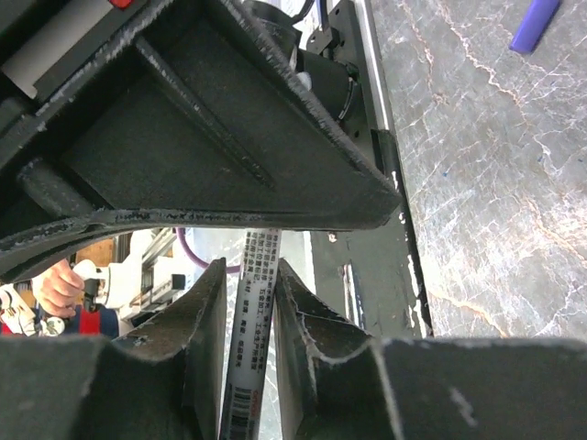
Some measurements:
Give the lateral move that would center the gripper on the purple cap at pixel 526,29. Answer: right by 16.1 cm
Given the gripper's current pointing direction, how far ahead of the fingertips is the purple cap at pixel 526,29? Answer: about 15.0 cm
